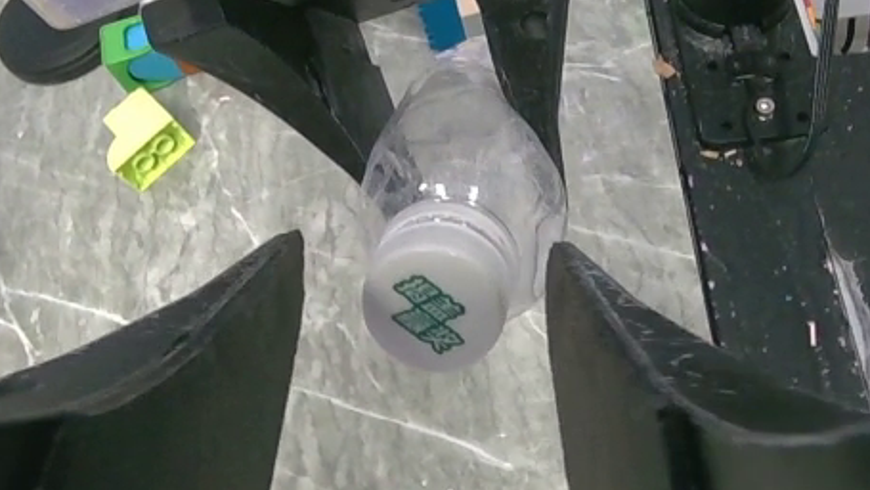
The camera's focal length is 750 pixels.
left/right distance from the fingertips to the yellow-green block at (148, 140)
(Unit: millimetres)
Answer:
187 mm left or so.
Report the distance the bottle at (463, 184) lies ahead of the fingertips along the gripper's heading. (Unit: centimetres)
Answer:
2.7 cm ahead.
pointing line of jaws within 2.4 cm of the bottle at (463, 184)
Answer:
Yes
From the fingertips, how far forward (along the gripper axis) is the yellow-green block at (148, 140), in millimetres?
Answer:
Roughly 225 mm.
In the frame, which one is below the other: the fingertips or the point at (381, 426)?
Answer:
The point at (381, 426) appears below the fingertips in the frame.
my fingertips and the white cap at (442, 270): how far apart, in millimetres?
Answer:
That's about 4 mm.
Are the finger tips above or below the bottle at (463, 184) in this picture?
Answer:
In the picture, the finger tips are below the bottle at (463, 184).
